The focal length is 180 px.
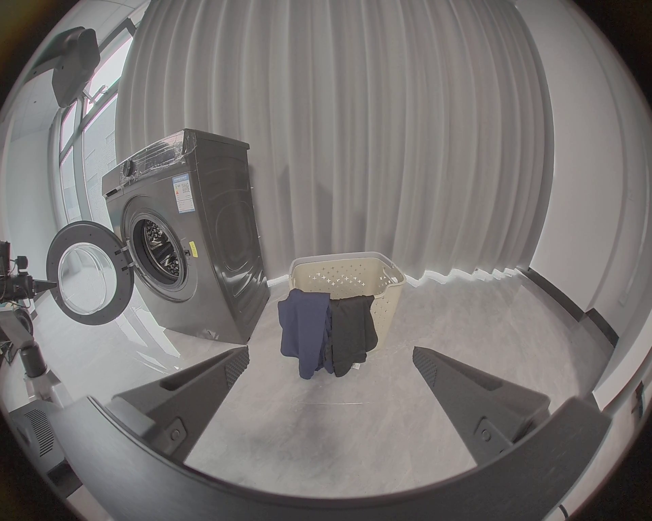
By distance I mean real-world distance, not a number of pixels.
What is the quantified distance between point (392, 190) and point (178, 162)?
97.3 cm

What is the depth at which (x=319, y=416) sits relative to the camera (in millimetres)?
460

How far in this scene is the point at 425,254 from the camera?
104.1cm

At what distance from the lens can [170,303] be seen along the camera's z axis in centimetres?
61.5

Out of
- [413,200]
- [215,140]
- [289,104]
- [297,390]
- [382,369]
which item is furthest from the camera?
[413,200]

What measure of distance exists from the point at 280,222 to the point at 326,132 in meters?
0.578

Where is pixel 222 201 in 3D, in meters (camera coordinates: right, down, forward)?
(-0.366, -0.204, 0.547)

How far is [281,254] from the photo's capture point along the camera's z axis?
1.158m

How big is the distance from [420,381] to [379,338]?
0.782ft

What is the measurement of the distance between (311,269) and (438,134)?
3.204 feet

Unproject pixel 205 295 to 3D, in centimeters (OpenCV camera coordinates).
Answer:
(-45.3, 13.5, 57.2)

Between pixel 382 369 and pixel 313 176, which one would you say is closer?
pixel 382 369

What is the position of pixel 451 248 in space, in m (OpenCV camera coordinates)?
(0.853, -0.081, 1.050)

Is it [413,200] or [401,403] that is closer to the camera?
[401,403]

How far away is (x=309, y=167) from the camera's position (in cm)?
91.7

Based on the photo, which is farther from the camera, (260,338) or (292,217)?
(292,217)

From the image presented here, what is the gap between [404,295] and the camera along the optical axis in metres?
1.024

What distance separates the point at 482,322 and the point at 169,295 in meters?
1.574

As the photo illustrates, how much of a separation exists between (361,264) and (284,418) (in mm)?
657

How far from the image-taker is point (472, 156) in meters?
0.749

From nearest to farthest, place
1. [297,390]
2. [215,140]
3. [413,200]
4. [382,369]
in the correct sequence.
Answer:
[215,140], [297,390], [382,369], [413,200]

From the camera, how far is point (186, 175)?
1.250 ft

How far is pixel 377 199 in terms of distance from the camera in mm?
918
